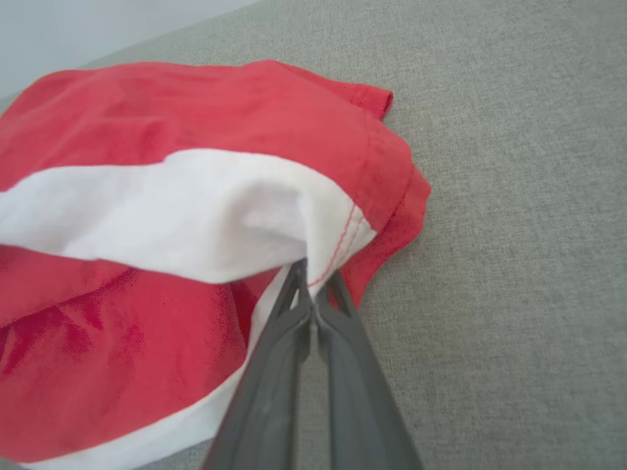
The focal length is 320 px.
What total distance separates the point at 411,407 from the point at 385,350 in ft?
0.06

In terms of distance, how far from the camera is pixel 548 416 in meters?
0.10

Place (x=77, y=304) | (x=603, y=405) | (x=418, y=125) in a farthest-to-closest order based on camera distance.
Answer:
(x=418, y=125) → (x=77, y=304) → (x=603, y=405)

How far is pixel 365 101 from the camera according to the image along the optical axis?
148 mm

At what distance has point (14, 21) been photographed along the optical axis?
421 mm

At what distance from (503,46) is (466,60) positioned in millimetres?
21

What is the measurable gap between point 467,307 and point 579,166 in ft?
0.24

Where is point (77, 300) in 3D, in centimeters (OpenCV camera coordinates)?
(-9.1, 2.5, 12.4)

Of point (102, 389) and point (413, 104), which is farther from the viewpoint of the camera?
point (413, 104)

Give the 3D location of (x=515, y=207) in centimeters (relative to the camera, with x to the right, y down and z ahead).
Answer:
(7.9, -1.1, 12.1)

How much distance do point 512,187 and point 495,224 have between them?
0.02 m

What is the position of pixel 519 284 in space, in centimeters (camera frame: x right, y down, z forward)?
(7.3, 1.8, 11.1)

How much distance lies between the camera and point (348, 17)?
0.21 meters

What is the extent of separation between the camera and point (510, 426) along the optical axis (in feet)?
0.32

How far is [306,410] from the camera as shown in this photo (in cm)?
11.4

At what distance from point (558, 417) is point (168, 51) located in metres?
0.33

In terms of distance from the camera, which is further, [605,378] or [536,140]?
[536,140]

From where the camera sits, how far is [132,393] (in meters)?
0.10

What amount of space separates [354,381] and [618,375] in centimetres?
9.5

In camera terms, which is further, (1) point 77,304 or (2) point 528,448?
(1) point 77,304

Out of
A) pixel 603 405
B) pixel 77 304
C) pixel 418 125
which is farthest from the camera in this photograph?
pixel 418 125

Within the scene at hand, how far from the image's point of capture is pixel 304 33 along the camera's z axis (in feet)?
0.69

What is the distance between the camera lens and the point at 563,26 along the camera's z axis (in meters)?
0.15
